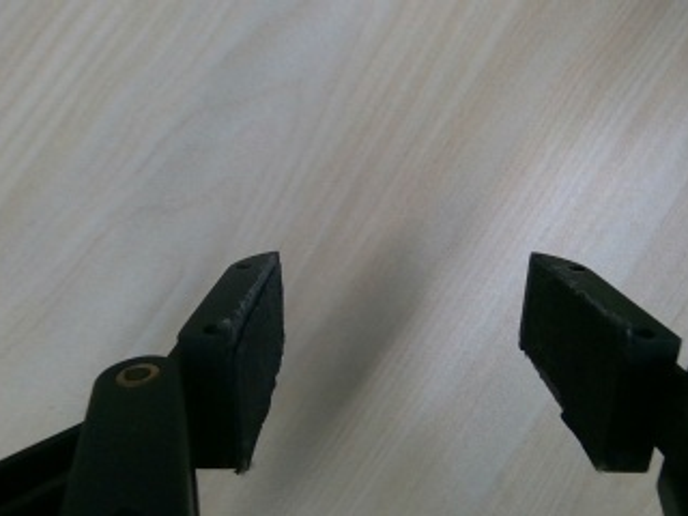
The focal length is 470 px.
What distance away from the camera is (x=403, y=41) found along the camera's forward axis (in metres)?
0.154

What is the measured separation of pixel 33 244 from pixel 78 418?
5.8 centimetres

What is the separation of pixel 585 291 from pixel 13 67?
178 mm

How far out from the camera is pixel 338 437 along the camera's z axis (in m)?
0.153

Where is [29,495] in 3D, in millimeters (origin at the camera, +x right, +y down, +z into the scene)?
(-41, 31, 62)

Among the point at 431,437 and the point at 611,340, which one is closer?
the point at 611,340

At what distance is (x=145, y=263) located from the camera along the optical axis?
0.502ft

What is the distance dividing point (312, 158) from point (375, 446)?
9.7cm

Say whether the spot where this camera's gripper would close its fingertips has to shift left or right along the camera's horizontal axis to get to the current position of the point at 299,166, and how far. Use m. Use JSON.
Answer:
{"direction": "left", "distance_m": 0.029}

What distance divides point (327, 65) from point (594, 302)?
0.115 metres

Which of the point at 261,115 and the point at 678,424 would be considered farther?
the point at 261,115

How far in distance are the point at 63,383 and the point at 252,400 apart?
0.348 ft

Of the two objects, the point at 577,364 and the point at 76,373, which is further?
the point at 76,373

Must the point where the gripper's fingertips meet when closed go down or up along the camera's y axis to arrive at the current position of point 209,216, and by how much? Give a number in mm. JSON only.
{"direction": "up", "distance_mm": 21}

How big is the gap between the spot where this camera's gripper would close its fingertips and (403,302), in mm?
42

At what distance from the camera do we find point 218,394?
7.1 centimetres

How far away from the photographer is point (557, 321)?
0.087 meters

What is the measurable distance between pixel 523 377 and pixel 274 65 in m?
0.132

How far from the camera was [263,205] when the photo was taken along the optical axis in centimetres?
15.3

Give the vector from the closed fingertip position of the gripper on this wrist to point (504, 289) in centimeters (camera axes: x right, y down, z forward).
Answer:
(3.9, 0.3, 4.1)

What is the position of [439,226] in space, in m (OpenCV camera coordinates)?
(0.032, -0.010, 0.154)

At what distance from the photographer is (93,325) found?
0.501ft

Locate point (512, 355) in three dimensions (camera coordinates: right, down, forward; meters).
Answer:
(0.057, 0.033, 0.154)

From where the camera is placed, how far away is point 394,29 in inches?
6.06

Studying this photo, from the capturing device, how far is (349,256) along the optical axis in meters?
0.154
